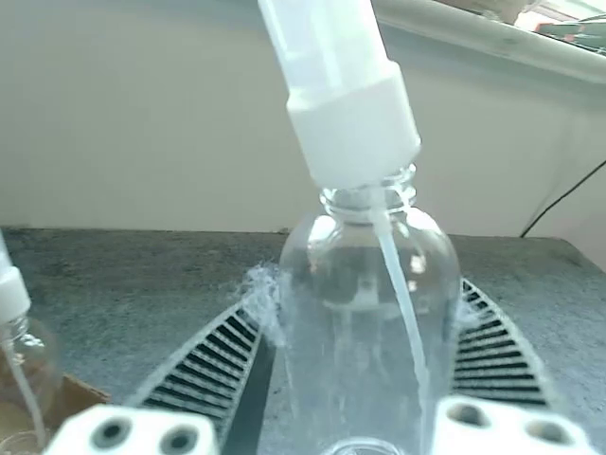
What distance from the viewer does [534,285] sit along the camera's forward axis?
562 mm

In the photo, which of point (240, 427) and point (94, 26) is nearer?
point (240, 427)

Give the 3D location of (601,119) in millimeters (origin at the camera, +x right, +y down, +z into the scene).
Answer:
(405, -144, 578)

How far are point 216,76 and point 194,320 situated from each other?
21.3 centimetres

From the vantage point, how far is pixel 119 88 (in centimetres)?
35.8

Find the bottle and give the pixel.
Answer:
[360, 314]

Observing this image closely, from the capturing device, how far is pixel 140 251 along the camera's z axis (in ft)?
1.39

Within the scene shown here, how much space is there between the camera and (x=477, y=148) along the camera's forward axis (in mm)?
529

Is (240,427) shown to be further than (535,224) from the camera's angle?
No

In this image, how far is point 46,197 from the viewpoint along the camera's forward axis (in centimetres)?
38.3

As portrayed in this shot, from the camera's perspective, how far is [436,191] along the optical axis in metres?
0.54

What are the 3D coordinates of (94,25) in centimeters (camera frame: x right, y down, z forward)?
(-15.9, -15.4, 32.8)

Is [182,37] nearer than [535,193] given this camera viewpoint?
Yes

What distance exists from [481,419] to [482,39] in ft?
1.43

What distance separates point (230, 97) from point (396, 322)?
1.105 ft

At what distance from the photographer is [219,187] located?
0.44 m

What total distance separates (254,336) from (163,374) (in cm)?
2.3

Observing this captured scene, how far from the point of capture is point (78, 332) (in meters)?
0.32
